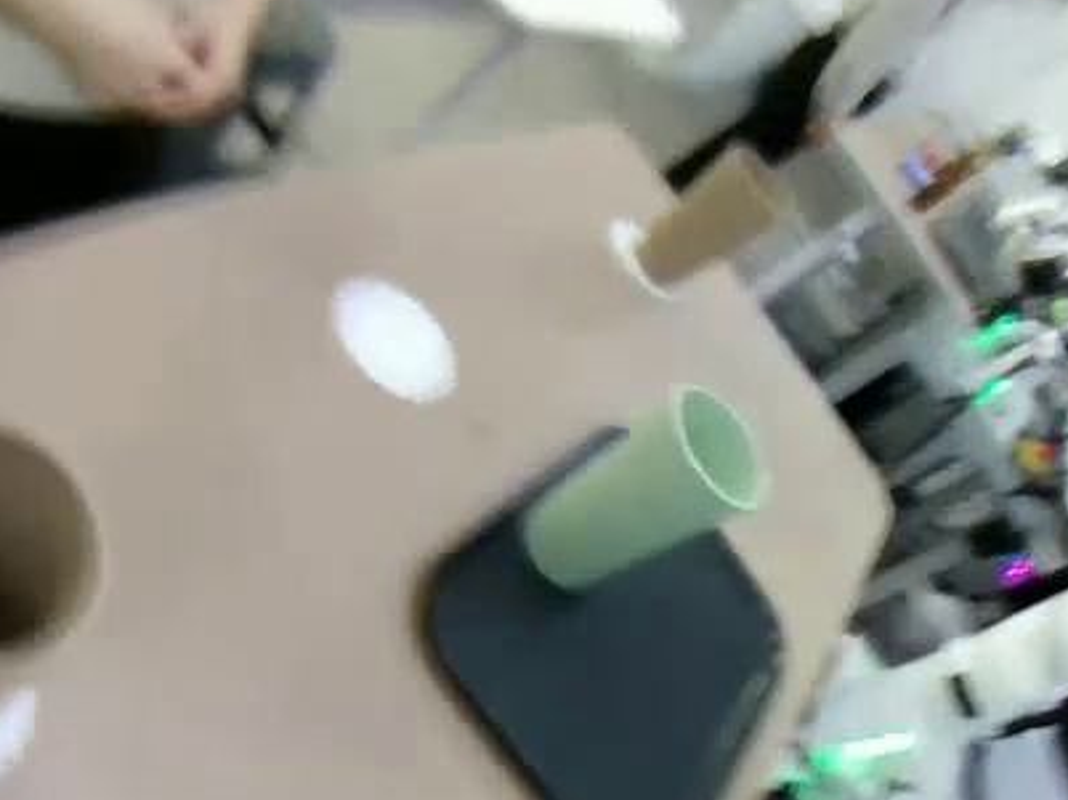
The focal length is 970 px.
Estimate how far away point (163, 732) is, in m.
0.450
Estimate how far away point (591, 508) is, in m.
0.630
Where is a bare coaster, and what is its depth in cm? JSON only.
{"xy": [391, 338], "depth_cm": 68.4}
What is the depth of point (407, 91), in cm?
250.6
